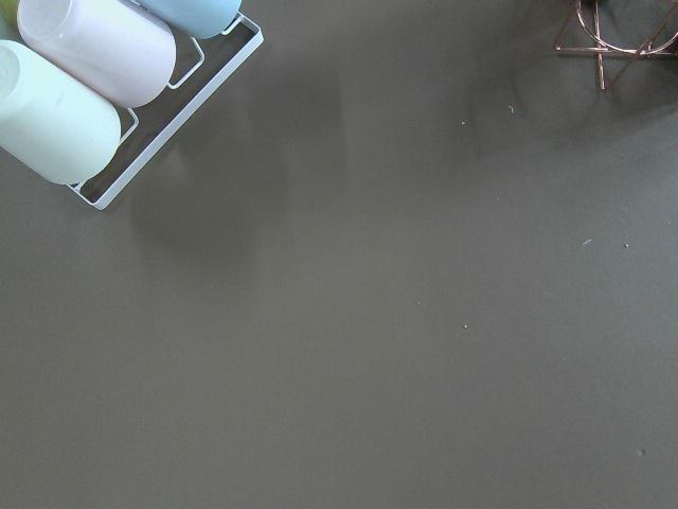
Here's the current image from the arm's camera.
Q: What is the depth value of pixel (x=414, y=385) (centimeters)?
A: 39.9 cm
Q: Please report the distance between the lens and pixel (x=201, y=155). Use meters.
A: 0.456 m
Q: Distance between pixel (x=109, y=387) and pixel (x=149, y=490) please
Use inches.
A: 3.5 in
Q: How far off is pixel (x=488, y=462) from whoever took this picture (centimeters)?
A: 38.2 cm
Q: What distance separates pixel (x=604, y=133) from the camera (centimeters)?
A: 44.0 cm
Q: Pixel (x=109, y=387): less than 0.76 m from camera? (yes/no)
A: yes
